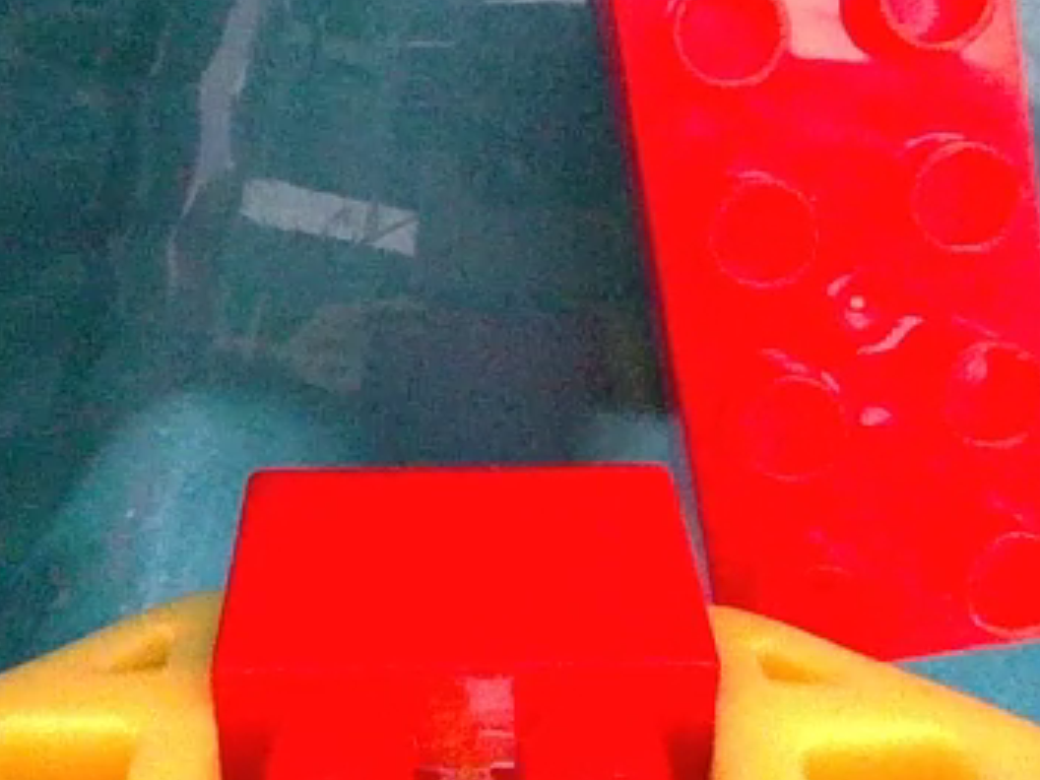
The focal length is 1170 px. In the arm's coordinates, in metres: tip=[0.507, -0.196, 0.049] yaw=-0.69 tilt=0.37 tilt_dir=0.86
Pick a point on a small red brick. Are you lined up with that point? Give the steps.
Small red brick: pixel (450, 666)
Where the gripper would land: (469, 670)
Offset right in the picture ≈ -0.002 m
Offset up in the picture ≈ 0.012 m
Picture right, in the arm's axes = (cos(yaw), sin(yaw)) = (cos(-0.69), sin(-0.69)) = (0.771, -0.637)
Picture up, in the arm's axes = (-sin(yaw), cos(yaw)) = (0.637, 0.771)
Move = offset right * picture right + offset up * picture up = -0.002 * (0.771, -0.637) + 0.012 * (0.637, 0.771) = (0.006, 0.011) m
Goal = tip + move = (0.507, -0.196) + (0.006, 0.011) = (0.513, -0.185) m
Distance to move = sqrt(0.006^2 + 0.011^2) = 0.013 m
Lined up (within 0.02 m)? 0.013 < 0.02, so yes
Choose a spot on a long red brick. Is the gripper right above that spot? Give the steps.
Long red brick: pixel (849, 311)
Where the gripper would land: (469, 670)
Offset right in the picture ≈ 0.031 m
Offset up in the picture ≈ 0.028 m
Picture right, in the arm's axes = (cos(yaw), sin(yaw)) = (cos(-0.69), sin(-0.69)) = (0.771, -0.637)
Picture up, in the arm's axes = (-sin(yaw), cos(yaw)) = (0.637, 0.771)
Move = offset right * picture right + offset up * picture up = 0.031 * (0.771, -0.637) + 0.028 * (0.637, 0.771) = (0.042, 0.002) m
Goal = tip + move = (0.507, -0.196) + (0.042, 0.002) = (0.549, -0.194) m
Distance to move = sqrt(0.042^2 + 0.002^2) = 0.042 m
Lined up (within 0.02 m)? 0.042 >= 0.02, so no
